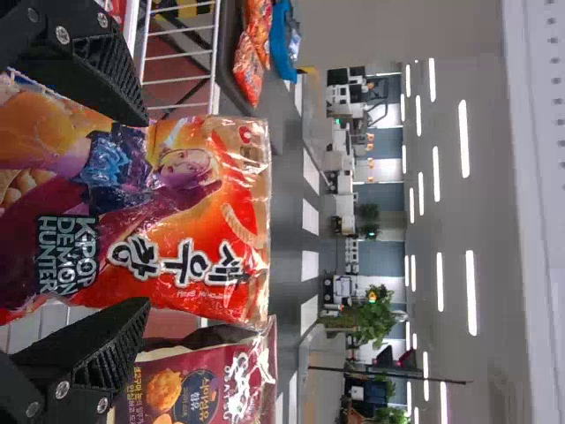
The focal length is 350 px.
Distance of the point at x=250, y=408 from camera < 10 centimetres?
No

Give me the direct distance from the point at x=98, y=97 to the point at x=226, y=255. No need to be exact.
Around 13 centimetres

In this image, which is closer: the point at x=98, y=97 or the point at x=192, y=247?
The point at x=98, y=97

What's the depth of the point at x=64, y=222 in this frame? No need to be exact.
Around 19 centimetres

Now determine: the point at x=226, y=255 or the point at x=286, y=63, which is farther from the camera?
The point at x=286, y=63

What's the camera depth reading for the point at x=48, y=200? No need to be exact.
Around 19 centimetres

Find the real distance, not the image one, between the point at x=192, y=247 and the point at x=250, y=408. No need to be exact.
Around 14 centimetres

